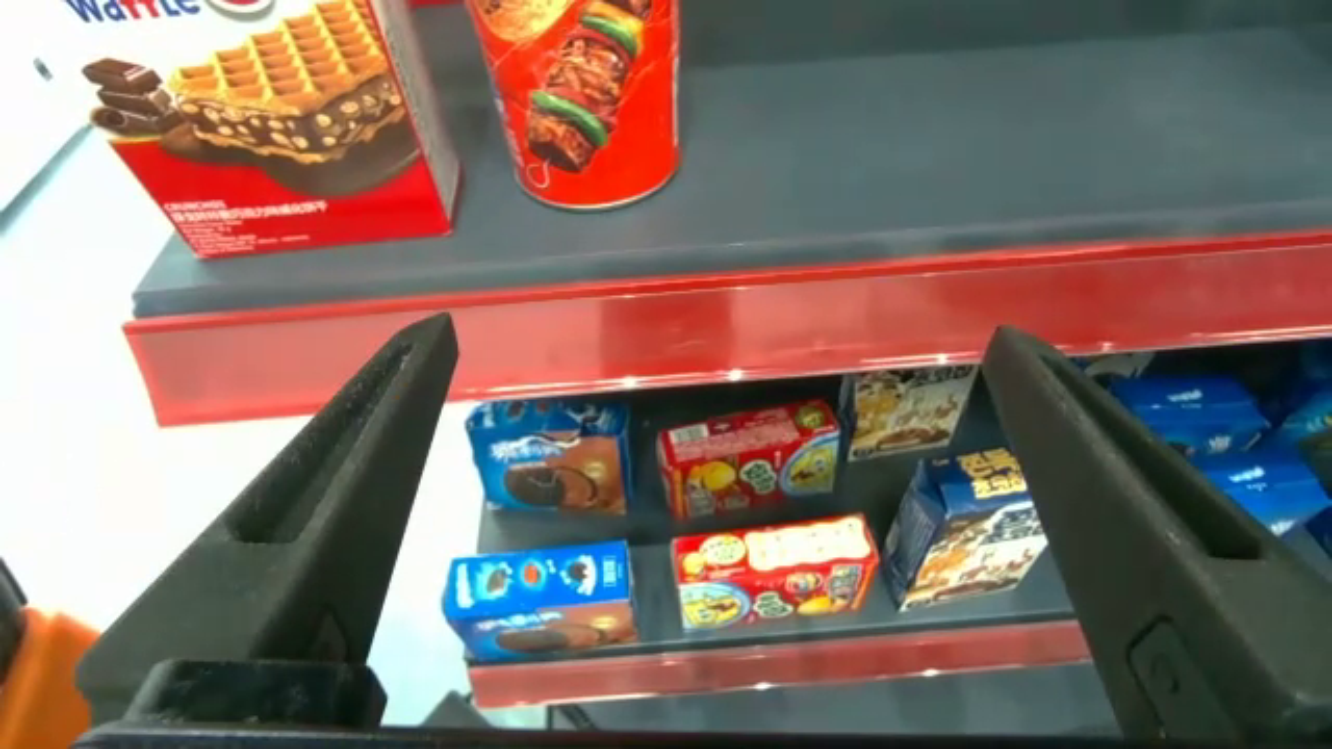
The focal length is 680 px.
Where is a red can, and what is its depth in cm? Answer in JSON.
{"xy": [579, 53], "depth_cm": 21.9}
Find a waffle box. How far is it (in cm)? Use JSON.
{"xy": [265, 113], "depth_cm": 21.2}
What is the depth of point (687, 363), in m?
0.251
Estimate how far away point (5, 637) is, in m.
0.291
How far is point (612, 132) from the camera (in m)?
0.241
